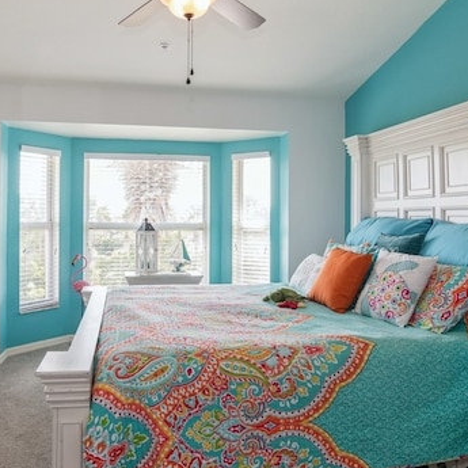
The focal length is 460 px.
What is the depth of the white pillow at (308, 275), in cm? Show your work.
Edges: (318, 254), (297, 293)
Physical span ≈ 31.2 cm
Apparent span = √((318 - 297)² + (293 - 254)²) = 44 px
Depth = focal length × physical span / apparent span = 460 × 31.2 / 44 = 326.2 cm
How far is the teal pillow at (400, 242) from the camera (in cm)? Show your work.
Edges: (375, 244), (422, 244)
Physical span ≈ 29.5 cm
Apparent span = 422 - 375 = 47 px
Depth = focal length × physical span / apparent span = 460 × 29.5 / 47 = 288.7 cm
